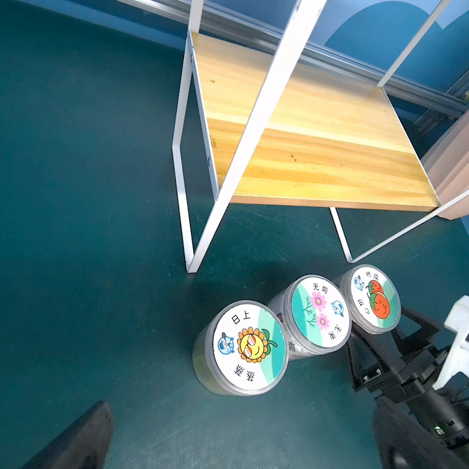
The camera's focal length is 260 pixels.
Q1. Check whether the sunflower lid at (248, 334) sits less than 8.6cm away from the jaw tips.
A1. No

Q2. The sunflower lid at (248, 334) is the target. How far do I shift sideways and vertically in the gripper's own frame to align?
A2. Right: 0.5cm / down: 9.1cm

